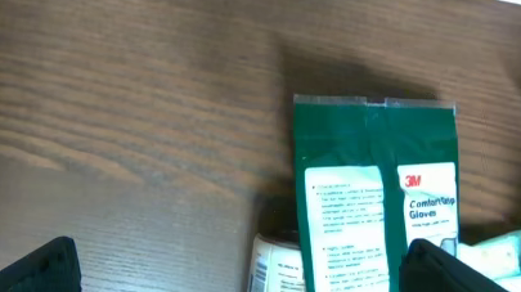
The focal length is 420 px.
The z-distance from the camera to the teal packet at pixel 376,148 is 249 mm.
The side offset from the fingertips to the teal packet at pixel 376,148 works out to 83 mm right.
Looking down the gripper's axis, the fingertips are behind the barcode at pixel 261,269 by 127 mm.
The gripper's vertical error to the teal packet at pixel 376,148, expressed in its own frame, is 55 mm down.
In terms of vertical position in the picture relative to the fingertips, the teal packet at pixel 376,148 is further up.
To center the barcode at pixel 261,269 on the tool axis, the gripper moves 16 mm right and 135 mm down.
